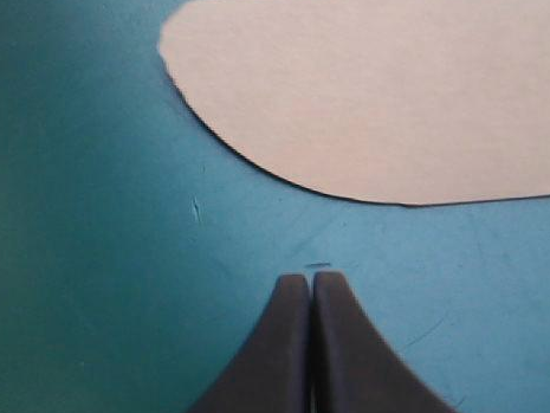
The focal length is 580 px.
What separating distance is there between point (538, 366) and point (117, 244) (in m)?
0.16

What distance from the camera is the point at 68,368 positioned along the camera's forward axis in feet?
0.72

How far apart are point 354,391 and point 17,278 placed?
0.607 ft

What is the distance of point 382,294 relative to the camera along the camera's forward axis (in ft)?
0.70

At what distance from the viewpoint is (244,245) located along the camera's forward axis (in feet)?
0.73

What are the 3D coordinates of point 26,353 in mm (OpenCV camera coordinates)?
(-88, 52, 221)

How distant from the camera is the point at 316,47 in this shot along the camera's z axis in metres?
0.24

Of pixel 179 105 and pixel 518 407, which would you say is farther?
pixel 179 105

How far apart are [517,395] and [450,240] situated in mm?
56

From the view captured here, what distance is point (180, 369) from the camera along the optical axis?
0.704 feet

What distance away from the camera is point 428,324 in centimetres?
21.0

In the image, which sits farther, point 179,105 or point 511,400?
point 179,105

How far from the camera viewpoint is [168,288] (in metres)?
0.22

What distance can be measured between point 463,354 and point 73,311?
0.462 feet

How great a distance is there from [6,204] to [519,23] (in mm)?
220

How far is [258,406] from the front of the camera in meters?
0.07

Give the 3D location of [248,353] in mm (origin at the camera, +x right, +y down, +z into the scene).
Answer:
(-4, 21, 88)

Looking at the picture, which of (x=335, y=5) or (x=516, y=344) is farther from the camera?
(x=335, y=5)

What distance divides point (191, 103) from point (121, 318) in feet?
0.29

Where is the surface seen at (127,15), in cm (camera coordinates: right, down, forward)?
(-6.4, -8.3, 25.5)

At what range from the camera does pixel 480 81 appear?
0.23 metres
